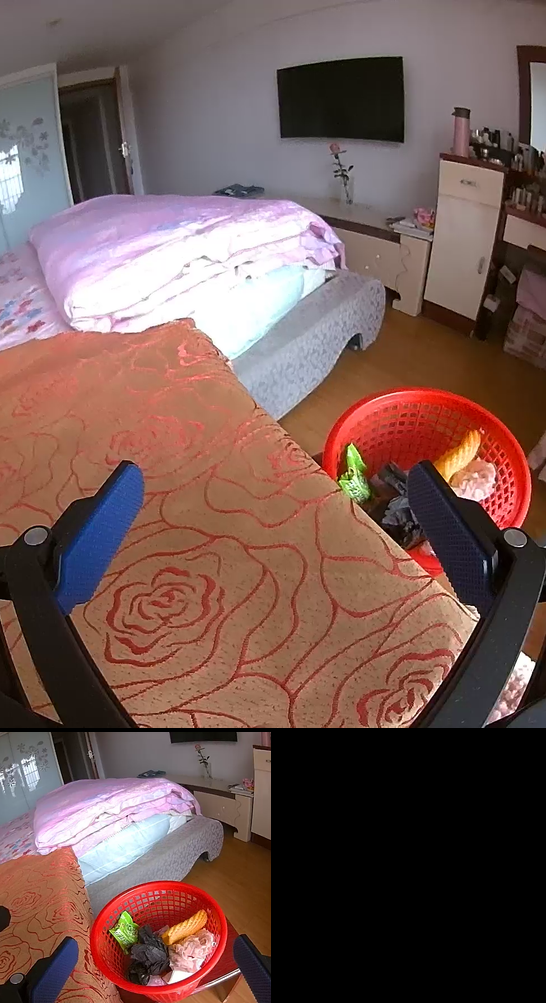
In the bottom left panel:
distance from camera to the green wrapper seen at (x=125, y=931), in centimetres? Around 33 cm.
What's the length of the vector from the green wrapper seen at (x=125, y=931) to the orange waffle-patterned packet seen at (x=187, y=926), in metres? Around 0.11 m.
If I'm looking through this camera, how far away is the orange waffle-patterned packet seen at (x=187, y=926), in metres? Around 0.29 m.
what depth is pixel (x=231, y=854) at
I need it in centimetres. Around 127 cm.
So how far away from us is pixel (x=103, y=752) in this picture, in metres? Around 3.63 m.
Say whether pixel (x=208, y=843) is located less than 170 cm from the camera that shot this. Yes.
